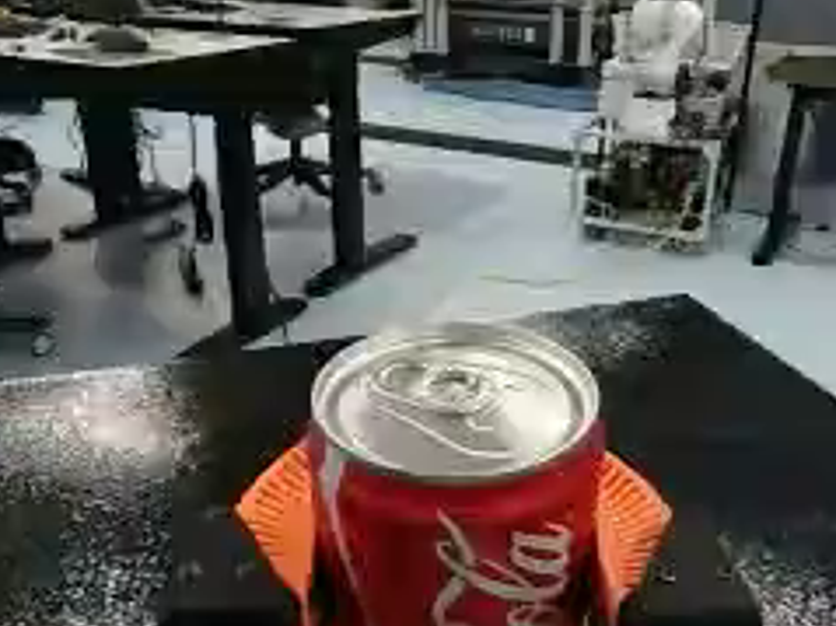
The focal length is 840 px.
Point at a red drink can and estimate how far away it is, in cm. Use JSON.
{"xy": [459, 431], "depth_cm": 15.1}
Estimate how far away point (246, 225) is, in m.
2.140
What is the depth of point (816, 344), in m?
2.394
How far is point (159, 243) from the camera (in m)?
3.009
